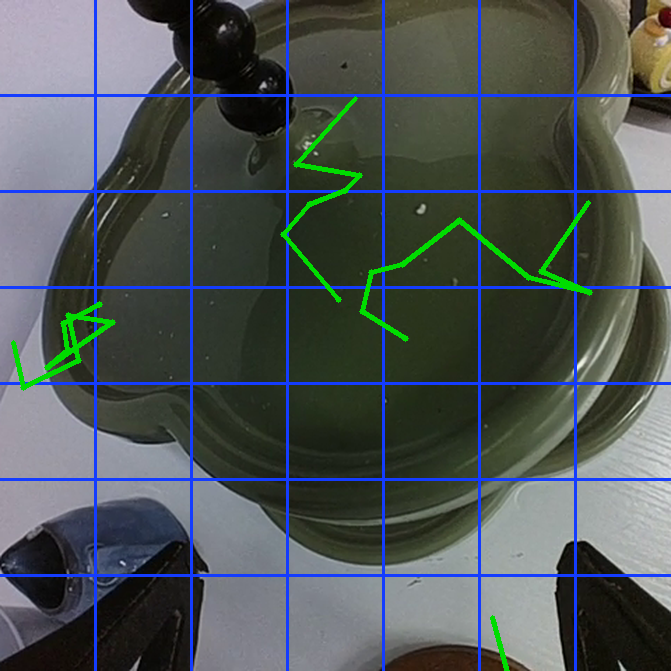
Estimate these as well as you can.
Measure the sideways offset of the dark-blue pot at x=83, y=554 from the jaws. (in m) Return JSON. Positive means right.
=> {"right_m": -0.155}
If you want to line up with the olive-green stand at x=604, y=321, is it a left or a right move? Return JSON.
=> {"answer": "right"}
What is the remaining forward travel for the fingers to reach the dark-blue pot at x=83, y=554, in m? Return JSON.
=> {"answer_m": 0.063}
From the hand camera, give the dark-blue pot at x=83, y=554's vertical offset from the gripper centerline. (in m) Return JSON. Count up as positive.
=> {"up_m": -0.102}
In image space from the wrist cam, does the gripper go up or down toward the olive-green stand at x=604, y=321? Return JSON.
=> {"answer": "up"}
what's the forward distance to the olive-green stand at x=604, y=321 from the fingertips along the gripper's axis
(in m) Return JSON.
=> {"answer_m": 0.018}
